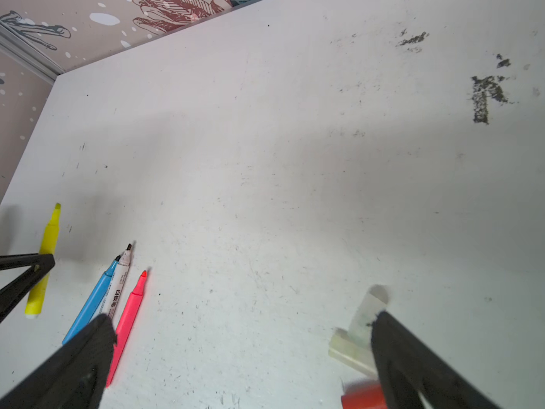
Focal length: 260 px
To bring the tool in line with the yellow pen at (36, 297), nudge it left.
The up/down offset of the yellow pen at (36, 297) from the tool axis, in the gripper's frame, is 16.0 centimetres down.
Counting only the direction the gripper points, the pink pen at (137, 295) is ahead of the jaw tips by 15.6 centimetres.
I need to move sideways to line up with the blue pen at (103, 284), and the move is 18.2 centimetres to the left.
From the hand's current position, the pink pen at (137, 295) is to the left.
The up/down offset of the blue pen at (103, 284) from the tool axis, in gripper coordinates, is 17.9 centimetres down.
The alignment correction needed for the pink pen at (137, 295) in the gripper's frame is 12.7 centimetres to the left and 16.8 centimetres down.
